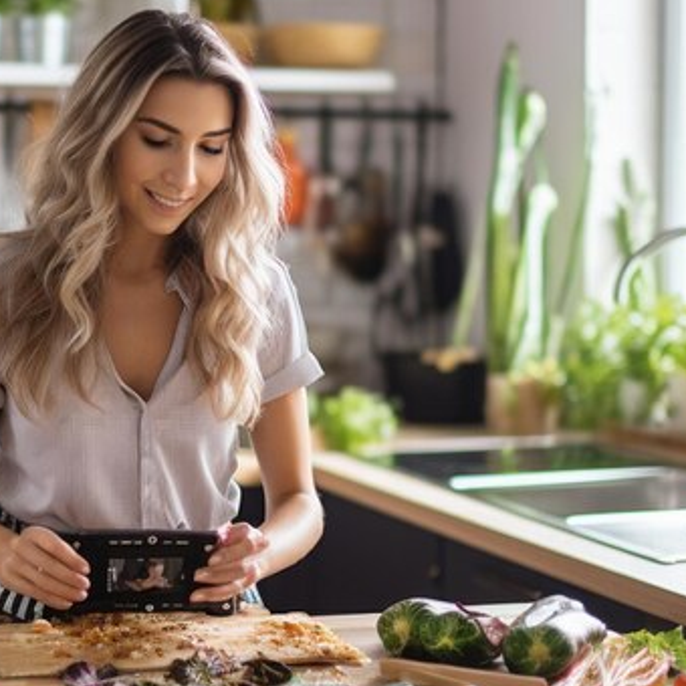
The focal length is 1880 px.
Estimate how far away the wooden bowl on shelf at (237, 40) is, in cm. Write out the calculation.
Edges: (217, 20), (252, 65)
Physical size ≈ 13.7 cm
Size in the image = √((252 - 217)² + (65 - 20)²) = 57 px
Distance = focal length · physical size / size in the image = 1880 · 13.7 / 57 = 451.9 cm
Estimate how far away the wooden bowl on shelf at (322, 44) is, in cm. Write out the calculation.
Edges: (262, 43), (382, 46)
Physical size ≈ 29.4 cm
Size in the image = √((382 - 262)² + (46 - 43)²) = 120 px
Distance = focal length · physical size / size in the image = 1880 · 29.4 / 120 = 460.6 cm
